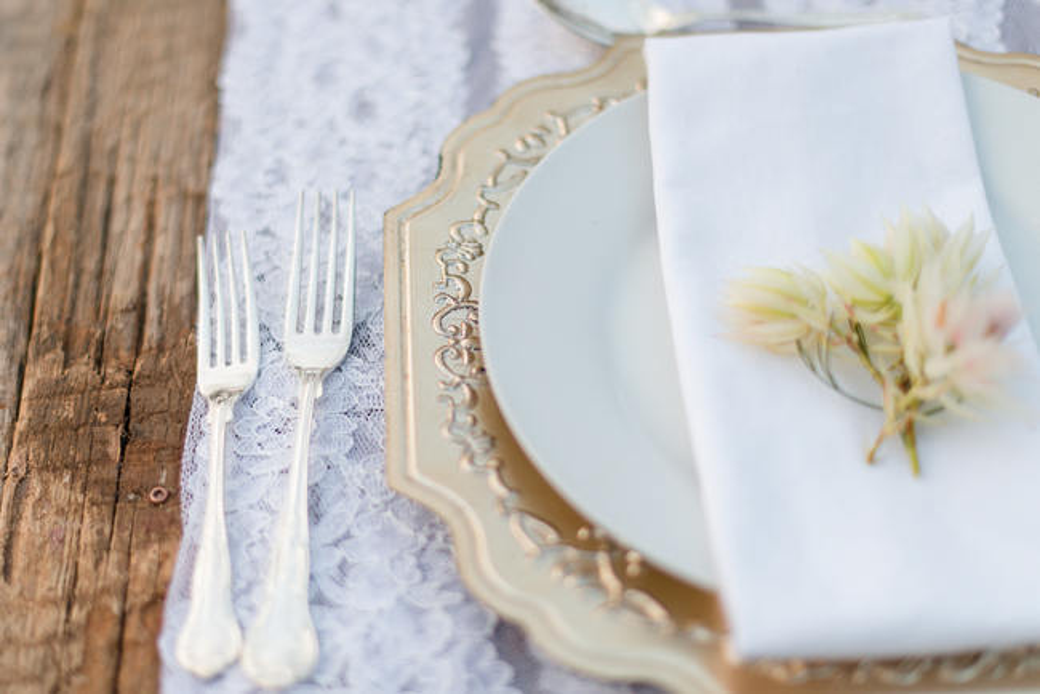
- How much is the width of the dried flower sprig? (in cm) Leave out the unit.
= 8.3
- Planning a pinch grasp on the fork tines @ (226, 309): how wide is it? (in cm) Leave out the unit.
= 2.2
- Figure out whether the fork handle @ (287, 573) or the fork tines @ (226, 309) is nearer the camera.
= fork handle
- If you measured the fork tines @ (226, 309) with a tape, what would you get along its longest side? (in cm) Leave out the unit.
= 5.2
